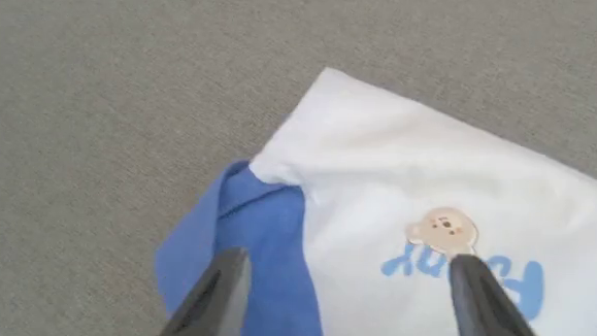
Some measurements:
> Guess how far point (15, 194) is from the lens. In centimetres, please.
29.1 cm
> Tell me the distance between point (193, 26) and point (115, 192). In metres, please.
0.117 m
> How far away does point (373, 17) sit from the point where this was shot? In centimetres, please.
31.1 cm
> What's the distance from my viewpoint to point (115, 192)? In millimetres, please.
278 mm
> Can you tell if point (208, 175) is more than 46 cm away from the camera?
no
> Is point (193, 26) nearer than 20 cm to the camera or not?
no
